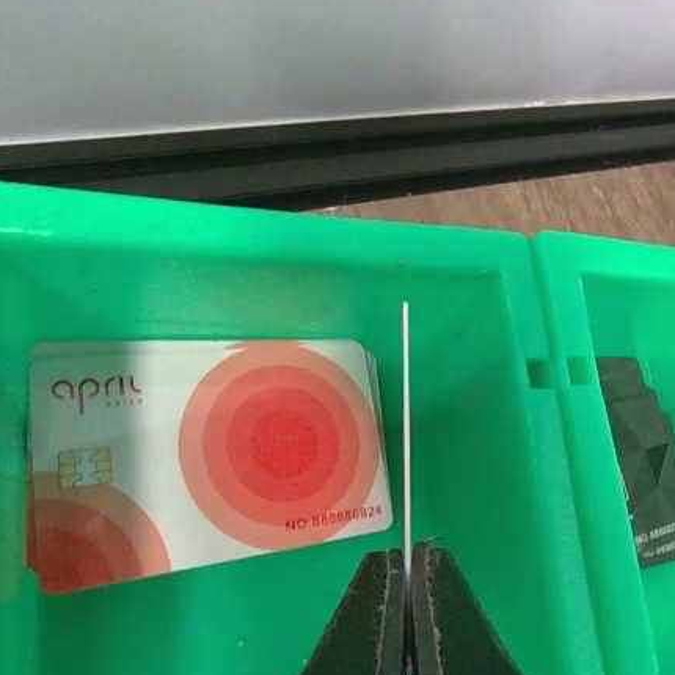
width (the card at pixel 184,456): 5.6 centimeters
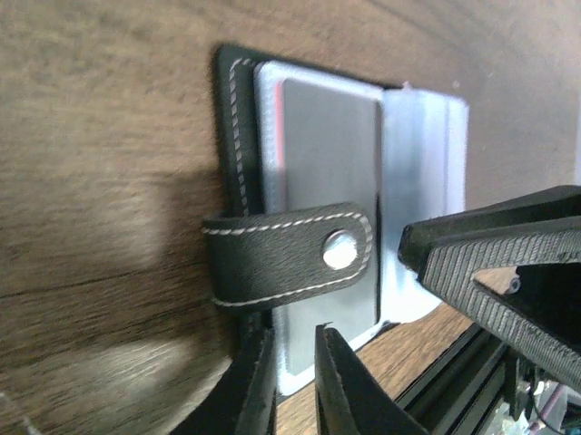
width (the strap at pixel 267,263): 2.0 centimeters
